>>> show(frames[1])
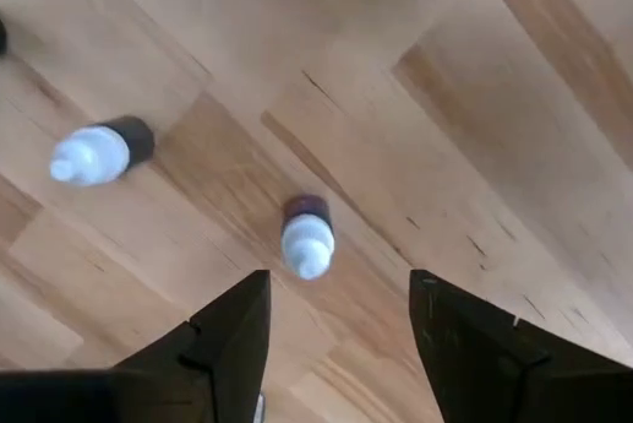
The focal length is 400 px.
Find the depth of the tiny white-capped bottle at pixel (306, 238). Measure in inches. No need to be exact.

5

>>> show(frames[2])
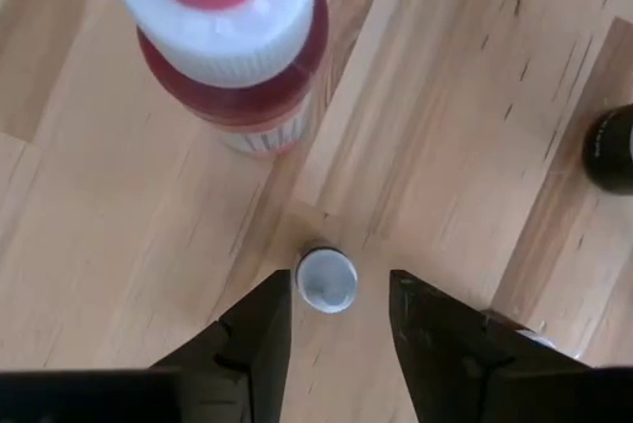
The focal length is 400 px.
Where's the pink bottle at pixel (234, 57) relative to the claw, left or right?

left

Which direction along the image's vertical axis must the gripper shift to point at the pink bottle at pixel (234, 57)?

up

